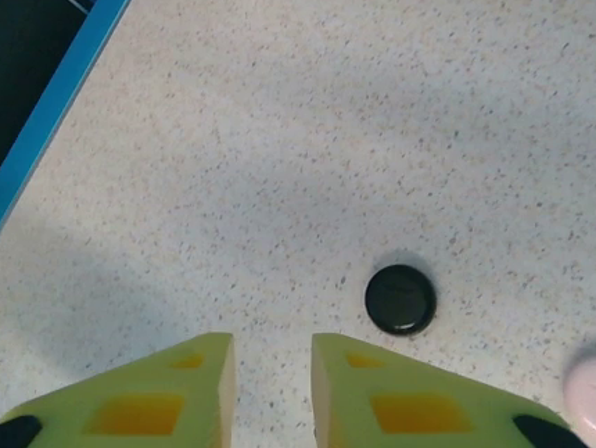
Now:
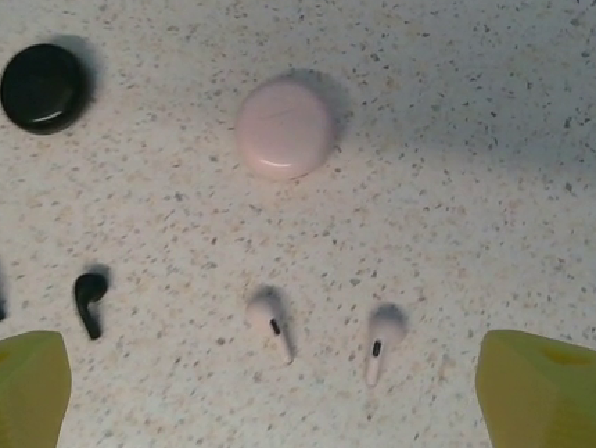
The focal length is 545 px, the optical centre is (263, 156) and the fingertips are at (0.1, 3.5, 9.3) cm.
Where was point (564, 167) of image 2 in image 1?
out of view
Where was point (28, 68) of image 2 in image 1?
[393, 284]
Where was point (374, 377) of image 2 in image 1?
out of view
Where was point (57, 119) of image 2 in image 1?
[411, 328]
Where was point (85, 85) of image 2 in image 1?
[433, 303]
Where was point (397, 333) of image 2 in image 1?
out of view
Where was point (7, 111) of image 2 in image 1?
[372, 316]
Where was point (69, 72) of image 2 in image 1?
[424, 291]
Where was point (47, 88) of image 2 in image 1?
[406, 303]
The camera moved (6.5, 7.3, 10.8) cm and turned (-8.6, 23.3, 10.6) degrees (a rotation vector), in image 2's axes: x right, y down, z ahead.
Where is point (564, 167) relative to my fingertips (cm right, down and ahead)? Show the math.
Match in image 1: out of view, so can't triangulate
Depth by eye ≈ 25.8 cm
Right of the camera ≈ 14.4 cm
Down from the camera ≈ 0.5 cm
From the fingertips = (right, down, depth) - fingertips = (14.4, 0.5, 25.8) - (0.1, 3.5, 9.3) = (14.3, -3.0, 16.5) cm
Between the fingers? no
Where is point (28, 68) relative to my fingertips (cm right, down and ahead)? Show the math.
Match in image 1: (393, 284)
Lens distortion: small
With the camera's turn undone = (393, 284) rotated by (8.6, -23.3, -10.6) degrees = (182, 193)
Parallax in x = 182 - 28 = 154 px
Pixels from centre = 182 - 263 = -81 px
Depth = (focal length · move right - pixels from centre · move ahead) / parallax = (545 · 6.5 - (-81) · 10.8) / 154 = (3542.5 - (-874.8)) / 154 = 4417.3 / 154 = 28.7 cm
Right of the camera = (x - centre x) · depth / focal length = (28 - 263) · 28.7 / 545 = -12.4 cm
Down from the camera = (y - centre y) · depth / focal length = (68 - 156) · 28.7 / 545 = -4.6 cm
From the fingertips = (right, down, depth) - fingertips = (-12.4, -4.6, 28.7) - (0.1, 3.5, 9.3) = (-12.5, -8.1, 19.4) cm
Between the fingers? no
